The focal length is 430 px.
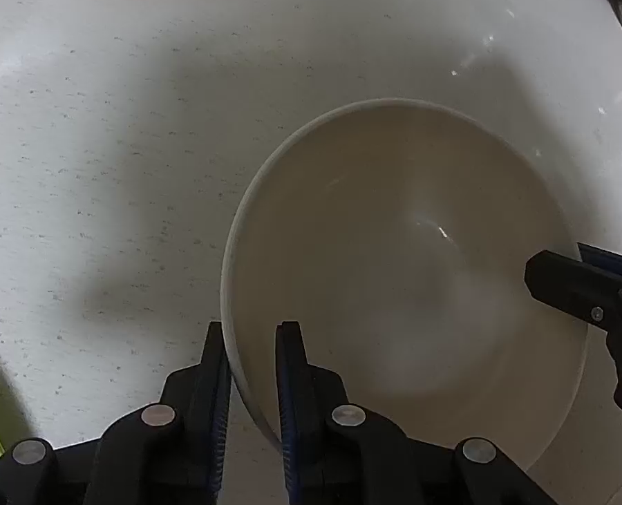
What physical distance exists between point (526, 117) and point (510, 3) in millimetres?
115

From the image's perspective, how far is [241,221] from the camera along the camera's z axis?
0.11 metres

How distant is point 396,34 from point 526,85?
9.2cm

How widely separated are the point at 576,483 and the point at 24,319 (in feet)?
0.88

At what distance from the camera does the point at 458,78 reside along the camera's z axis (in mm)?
209

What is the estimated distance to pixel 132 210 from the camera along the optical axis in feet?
0.48

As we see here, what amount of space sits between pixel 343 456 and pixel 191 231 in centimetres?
10.3

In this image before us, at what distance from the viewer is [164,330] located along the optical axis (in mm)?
139

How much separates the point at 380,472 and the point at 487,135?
0.11 m

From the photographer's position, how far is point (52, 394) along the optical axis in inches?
4.79

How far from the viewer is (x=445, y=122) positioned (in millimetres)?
133

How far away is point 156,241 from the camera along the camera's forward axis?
146 millimetres

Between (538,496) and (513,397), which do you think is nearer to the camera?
(538,496)

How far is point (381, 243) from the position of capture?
158 mm

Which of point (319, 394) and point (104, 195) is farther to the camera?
point (104, 195)

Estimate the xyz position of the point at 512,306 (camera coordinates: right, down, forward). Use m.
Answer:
(0.079, 0.022, 0.152)

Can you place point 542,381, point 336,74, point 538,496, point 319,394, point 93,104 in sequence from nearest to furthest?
point 538,496, point 319,394, point 542,381, point 93,104, point 336,74

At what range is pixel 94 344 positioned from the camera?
131mm

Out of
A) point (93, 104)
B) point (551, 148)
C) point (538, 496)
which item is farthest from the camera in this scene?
point (551, 148)

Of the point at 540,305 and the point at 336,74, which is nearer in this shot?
the point at 540,305

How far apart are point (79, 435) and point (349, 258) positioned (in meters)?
0.12

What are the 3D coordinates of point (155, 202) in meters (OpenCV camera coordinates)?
(-0.058, -0.018, 0.149)

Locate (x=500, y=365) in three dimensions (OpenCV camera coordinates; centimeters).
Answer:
(7.3, 4.3, 14.7)
